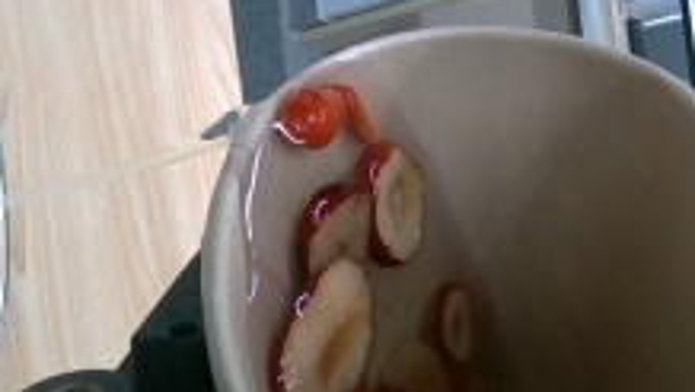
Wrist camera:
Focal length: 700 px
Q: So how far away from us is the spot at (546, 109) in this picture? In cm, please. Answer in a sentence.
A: The spot at (546, 109) has a depth from the camera of 10.4 cm.
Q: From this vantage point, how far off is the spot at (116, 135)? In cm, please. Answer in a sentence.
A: The camera sees the spot at (116, 135) at a depth of 40.4 cm.
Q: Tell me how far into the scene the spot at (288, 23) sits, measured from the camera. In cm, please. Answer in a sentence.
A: From the lens, the spot at (288, 23) is about 165.5 cm away.
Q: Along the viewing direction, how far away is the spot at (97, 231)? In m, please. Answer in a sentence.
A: From the lens, the spot at (97, 231) is about 0.384 m away.
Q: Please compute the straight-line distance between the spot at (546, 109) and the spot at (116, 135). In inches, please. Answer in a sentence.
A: The spot at (116, 135) lies at a distance from the spot at (546, 109) of about 13.4 in.
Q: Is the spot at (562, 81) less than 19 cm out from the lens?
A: yes
